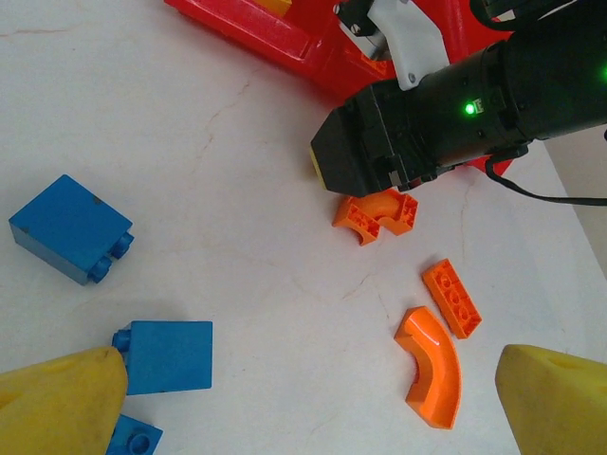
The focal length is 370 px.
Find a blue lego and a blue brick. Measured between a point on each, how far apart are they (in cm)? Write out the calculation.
Blue lego: at (66, 227), depth: about 16.7 cm
Blue brick: at (134, 438), depth: about 16.3 cm
Offset in the image plane: about 9.9 cm
Depth offset = 16.7 - 16.3 = 0.4 cm
Distance = sqrt(offset in the image plane^2 + depth offset^2) = sqrt(9.9^2 + 0.4^2) = 9.9 cm
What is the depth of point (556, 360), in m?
0.079
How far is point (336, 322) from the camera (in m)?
0.265
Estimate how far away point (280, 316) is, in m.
0.243
